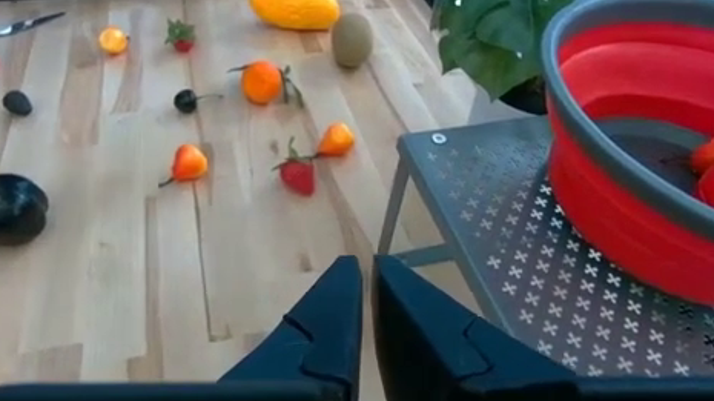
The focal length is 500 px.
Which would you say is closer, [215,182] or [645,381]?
[645,381]

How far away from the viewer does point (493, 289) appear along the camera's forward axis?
24.8cm

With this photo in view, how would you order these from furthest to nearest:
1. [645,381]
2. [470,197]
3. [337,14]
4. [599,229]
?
[337,14] > [470,197] > [599,229] > [645,381]

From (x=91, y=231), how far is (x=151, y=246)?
0.056 meters

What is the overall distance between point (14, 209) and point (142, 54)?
11.28 inches

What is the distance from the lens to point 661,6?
0.299 meters

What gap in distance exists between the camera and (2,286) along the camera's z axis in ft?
1.203

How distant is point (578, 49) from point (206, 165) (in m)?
0.327

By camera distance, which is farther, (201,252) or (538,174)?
(201,252)

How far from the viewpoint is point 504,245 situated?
267 mm

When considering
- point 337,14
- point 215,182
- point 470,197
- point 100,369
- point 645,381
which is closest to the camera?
point 645,381

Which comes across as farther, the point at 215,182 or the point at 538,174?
the point at 215,182

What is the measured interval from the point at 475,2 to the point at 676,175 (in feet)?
0.578

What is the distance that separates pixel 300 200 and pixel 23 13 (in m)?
0.496

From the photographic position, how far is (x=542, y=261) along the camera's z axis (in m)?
0.262

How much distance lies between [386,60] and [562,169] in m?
0.405

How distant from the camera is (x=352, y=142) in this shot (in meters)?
0.494

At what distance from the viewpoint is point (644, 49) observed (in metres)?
0.311

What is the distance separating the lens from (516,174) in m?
0.305

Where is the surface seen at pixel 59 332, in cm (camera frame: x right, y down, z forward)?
(-21.5, 9.6, 34.8)

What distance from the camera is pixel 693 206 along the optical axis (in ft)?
0.602

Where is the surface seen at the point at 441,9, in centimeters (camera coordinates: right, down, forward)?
(7.1, -16.2, 42.9)

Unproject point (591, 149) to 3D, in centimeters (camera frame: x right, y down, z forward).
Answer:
(9.6, -2.1, 21.0)
